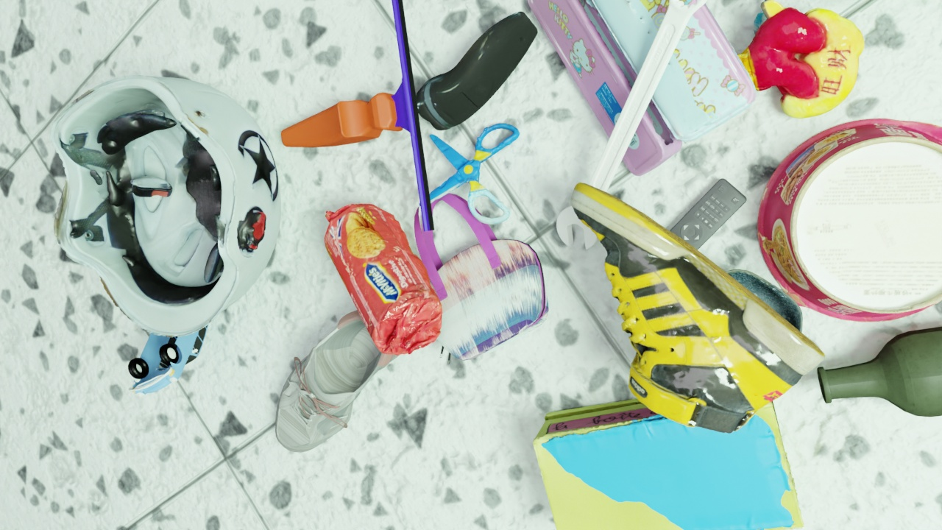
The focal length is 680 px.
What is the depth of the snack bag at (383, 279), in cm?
68.5
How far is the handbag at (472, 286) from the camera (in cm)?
69.3
